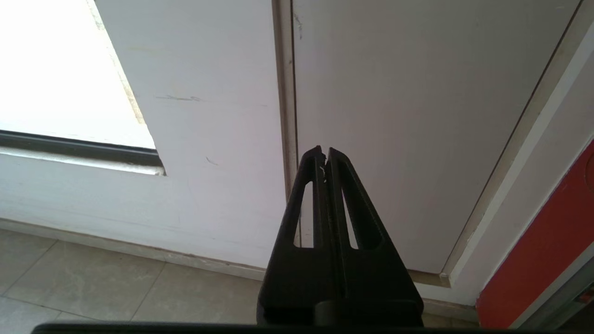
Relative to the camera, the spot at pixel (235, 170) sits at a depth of 0.92 meters.
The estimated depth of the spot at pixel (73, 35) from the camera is 0.82 meters.
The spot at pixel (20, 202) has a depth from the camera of 1.36 meters.
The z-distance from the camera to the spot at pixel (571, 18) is 0.54 meters.
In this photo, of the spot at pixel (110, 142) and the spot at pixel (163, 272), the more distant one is the spot at pixel (163, 272).
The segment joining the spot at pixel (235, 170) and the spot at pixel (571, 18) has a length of 0.82 meters.
